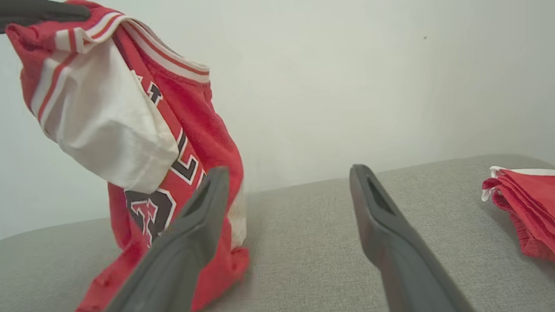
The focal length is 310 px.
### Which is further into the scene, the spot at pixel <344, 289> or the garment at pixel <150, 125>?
the spot at pixel <344, 289>

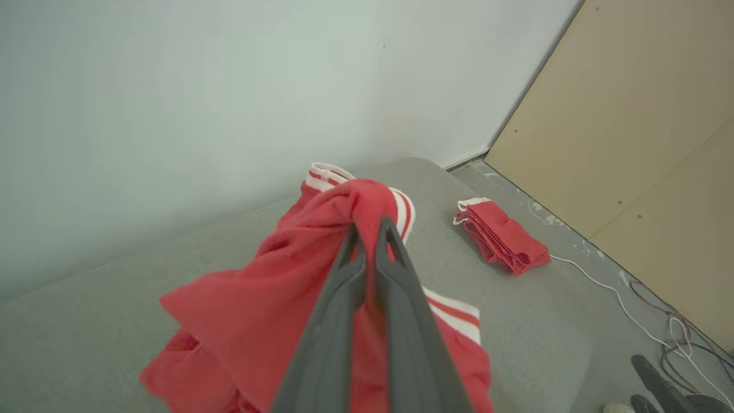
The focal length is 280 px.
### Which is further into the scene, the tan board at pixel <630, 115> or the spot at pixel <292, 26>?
the tan board at pixel <630, 115>

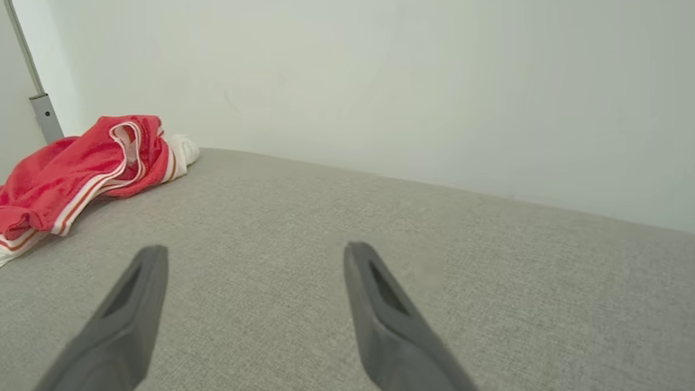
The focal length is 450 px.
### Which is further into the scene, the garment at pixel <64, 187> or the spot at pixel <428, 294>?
the garment at pixel <64, 187>

